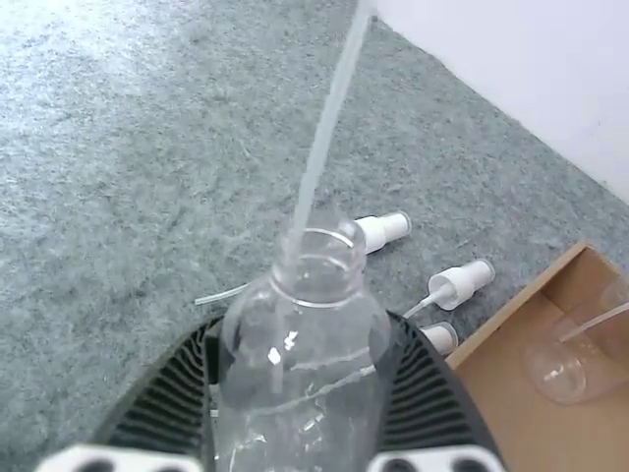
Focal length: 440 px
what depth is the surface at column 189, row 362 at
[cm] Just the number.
10.1
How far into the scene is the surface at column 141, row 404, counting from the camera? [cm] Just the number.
8.7
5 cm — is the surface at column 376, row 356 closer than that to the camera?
No
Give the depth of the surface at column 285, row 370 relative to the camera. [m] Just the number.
0.111
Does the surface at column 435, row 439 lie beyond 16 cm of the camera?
No
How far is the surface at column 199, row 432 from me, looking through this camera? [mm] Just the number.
86
